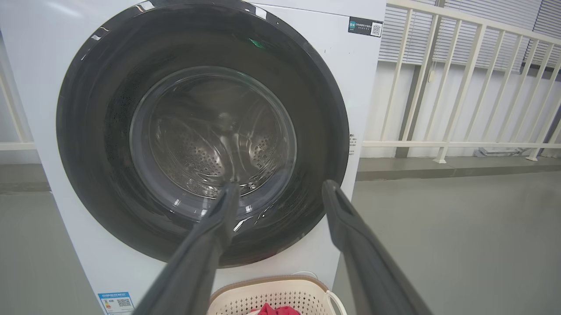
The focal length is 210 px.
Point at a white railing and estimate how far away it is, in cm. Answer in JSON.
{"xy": [501, 140], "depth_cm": 167.7}
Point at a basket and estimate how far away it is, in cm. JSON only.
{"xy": [296, 291], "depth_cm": 51.8}
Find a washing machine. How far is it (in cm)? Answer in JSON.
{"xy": [189, 95], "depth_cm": 37.3}
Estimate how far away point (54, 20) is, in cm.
27.5
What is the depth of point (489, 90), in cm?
150.2
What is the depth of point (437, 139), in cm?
159.2
